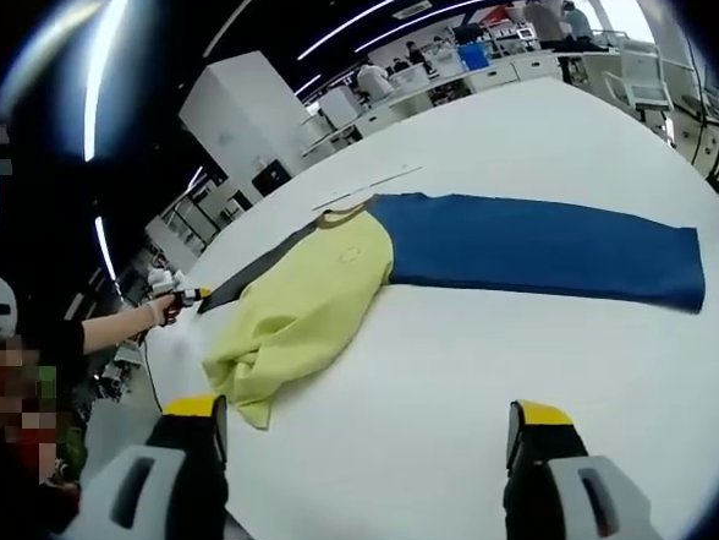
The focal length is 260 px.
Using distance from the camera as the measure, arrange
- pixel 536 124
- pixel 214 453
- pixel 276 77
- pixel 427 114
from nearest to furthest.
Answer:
pixel 214 453, pixel 536 124, pixel 427 114, pixel 276 77

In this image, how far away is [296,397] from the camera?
21.7 centimetres

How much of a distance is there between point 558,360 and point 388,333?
137 millimetres

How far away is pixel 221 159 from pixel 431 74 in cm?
269.7

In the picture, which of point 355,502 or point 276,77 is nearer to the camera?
point 355,502

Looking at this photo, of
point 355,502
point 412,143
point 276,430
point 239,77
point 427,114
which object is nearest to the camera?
point 355,502

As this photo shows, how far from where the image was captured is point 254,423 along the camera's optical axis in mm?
215

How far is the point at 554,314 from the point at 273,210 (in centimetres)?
97.9

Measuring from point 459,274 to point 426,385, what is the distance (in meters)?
0.10

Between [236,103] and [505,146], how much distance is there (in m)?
3.02

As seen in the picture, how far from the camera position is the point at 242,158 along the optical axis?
2.74 meters

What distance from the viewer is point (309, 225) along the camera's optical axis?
1.698 feet

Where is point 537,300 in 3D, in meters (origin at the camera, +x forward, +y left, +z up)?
(0.150, -0.126, -0.020)

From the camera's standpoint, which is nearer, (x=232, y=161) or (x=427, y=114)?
(x=427, y=114)

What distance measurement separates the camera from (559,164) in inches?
8.88

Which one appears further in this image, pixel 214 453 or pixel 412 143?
pixel 412 143

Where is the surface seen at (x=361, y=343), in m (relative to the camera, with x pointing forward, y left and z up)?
(0.223, -0.002, -0.065)

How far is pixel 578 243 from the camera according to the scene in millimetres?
153

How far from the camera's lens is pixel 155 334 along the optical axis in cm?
96.2

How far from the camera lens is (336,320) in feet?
0.80

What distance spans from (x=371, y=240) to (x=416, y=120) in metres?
0.69

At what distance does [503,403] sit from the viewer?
11.9 cm

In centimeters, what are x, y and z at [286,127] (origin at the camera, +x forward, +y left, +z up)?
(270.2, 88.5, 173.0)
